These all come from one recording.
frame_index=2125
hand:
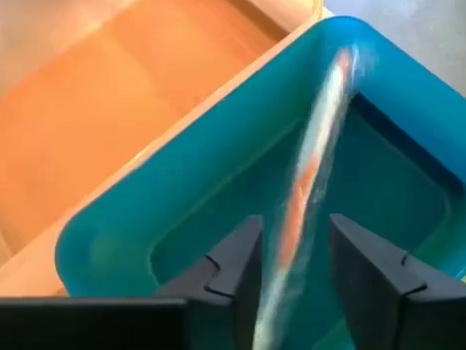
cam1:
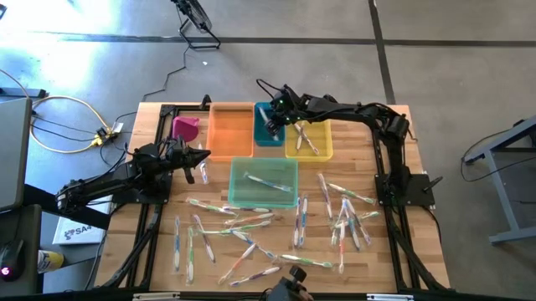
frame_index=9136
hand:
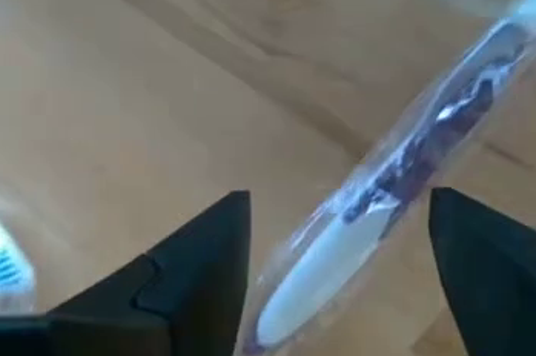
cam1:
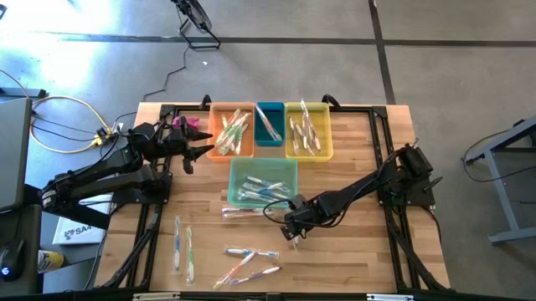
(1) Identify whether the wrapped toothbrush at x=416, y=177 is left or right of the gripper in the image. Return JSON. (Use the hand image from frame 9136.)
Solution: {"answer": "right"}
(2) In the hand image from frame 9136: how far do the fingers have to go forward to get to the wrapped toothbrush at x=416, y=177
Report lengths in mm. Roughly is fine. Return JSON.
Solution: {"answer_mm": 17}
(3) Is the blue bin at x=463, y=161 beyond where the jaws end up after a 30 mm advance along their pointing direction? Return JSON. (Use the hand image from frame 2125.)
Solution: {"answer": true}
